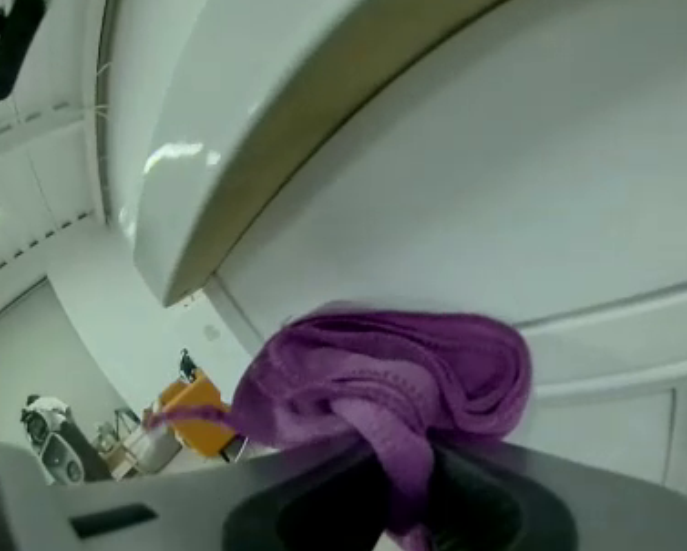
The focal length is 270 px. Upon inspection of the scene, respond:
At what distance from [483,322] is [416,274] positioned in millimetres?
36

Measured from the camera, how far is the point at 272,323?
178 millimetres

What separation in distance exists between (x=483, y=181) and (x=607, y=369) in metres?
0.07

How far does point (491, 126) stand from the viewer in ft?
0.19

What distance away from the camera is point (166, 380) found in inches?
109.29

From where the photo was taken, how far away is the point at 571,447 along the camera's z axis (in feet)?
0.28

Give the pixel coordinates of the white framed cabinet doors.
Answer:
(671, 358)

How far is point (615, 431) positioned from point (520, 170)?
113mm

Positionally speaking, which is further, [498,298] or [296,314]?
[296,314]

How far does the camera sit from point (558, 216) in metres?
0.06

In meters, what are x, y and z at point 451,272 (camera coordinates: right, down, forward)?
(0.035, -0.001, 0.086)

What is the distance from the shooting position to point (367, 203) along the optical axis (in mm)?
90

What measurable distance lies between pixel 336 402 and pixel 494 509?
0.06 meters

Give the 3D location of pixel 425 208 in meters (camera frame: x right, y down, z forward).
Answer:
(0.024, -0.020, 0.079)

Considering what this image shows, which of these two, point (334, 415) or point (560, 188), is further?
point (334, 415)

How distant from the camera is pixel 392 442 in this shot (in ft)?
0.27

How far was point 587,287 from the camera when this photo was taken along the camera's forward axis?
5.8 centimetres

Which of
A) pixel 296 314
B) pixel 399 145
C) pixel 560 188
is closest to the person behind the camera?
pixel 560 188
